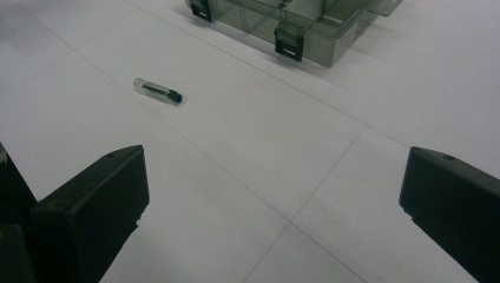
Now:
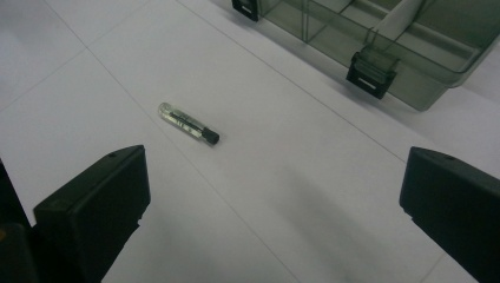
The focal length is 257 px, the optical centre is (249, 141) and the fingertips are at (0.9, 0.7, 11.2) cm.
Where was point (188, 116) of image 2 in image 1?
[156, 85]
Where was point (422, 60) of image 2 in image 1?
[315, 24]
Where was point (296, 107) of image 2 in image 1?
[241, 74]
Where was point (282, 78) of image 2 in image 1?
[230, 57]
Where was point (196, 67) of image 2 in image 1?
[164, 55]
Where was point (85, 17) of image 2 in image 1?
[73, 29]
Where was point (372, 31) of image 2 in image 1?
[283, 10]
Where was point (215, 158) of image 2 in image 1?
[179, 112]
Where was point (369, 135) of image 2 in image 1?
[293, 86]
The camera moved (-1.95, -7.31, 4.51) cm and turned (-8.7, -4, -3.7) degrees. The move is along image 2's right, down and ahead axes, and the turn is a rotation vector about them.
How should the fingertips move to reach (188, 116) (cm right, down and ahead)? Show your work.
In image 1: (156, 85)
Lens distortion: small
With the camera's turn undone = (156, 85) rotated by (8.7, 4, 3.7) degrees = (177, 39)
Parallax in y = 39 - 116 = -77 px
Pixels from centre = 39 - 141 = -102 px
Depth = (focal length × move down - pixels from centre × move ahead) / parallax = (257 × (-7.31) - (-102) × 4.51) / (-77) = (-1878.67 - (-460.02)) / (-77) = -1418.65 / (-77) = 18.4 cm
Right of the camera = (x - centre x) × depth / focal length = (188 - 249) × 18.4 / 257 = -4.4 cm
Down from the camera = (y - centre y) × depth / focal length = (116 - 141) × 18.4 / 257 = -1.8 cm
Offset = (right, down, depth) - fingertips = (-4.4, -1.8, 18.4) - (0.9, 0.7, 11.2) = (-5.3, -2.5, 7.2) cm
Between the fingers? no
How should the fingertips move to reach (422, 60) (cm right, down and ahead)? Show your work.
In image 1: (315, 24)
Lens distortion: small
With the camera's turn undone = (315, 24) rotated by (8.7, 4, 3.7) degrees = (351, -25)
Parallax in y = -25 - 60 = -85 px
Pixels from centre = -25 - 141 = -166 px
Depth = (focal length × move down - pixels from centre × move ahead) / parallax = (257 × (-7.31) - (-166) × 4.51) / (-85) = (-1878.67 - (-748.66)) / (-85) = -1130.01 / (-85) = 13.3 cm
Right of the camera = (x - centre x) × depth / focal length = (422 - 249) × 13.3 / 257 = 9.0 cm
Down from the camera = (y - centre y) × depth / focal length = (60 - 141) × 13.3 / 257 = -4.2 cm
Offset = (right, down, depth) - fingertips = (9.0, -4.2, 13.3) - (0.9, 0.7, 11.2) = (8.1, -4.9, 2.1) cm
Between the fingers? no
